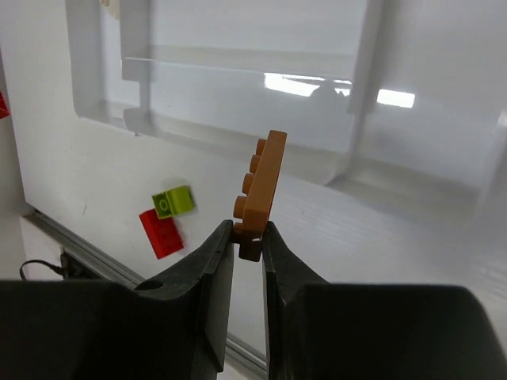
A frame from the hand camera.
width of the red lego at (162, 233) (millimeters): 36
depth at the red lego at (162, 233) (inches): 16
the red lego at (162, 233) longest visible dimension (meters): 0.06
